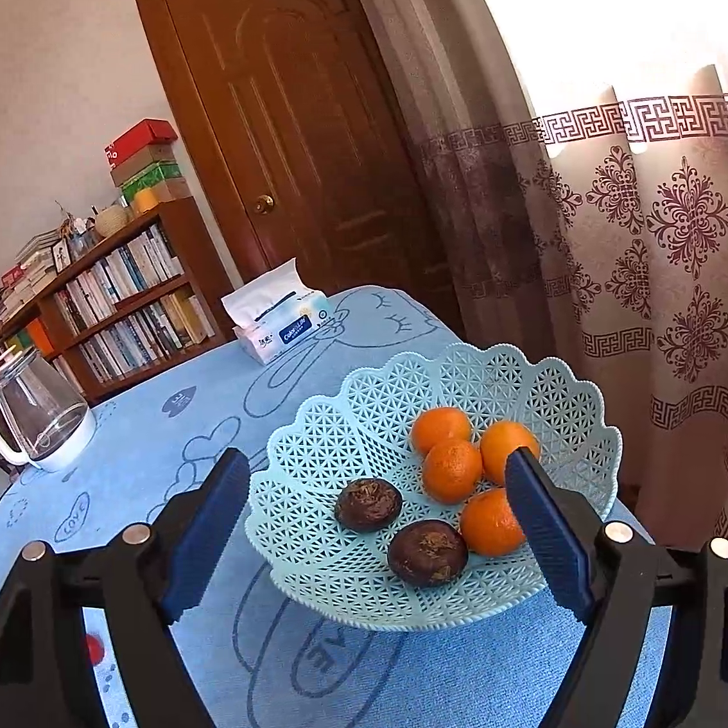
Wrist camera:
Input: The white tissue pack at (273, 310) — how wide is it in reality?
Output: Around 12.8cm.
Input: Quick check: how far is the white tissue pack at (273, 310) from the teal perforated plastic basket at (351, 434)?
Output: Around 30.6cm.
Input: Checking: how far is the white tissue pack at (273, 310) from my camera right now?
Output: Around 54.5cm.
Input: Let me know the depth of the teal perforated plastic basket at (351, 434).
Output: Around 29.3cm.
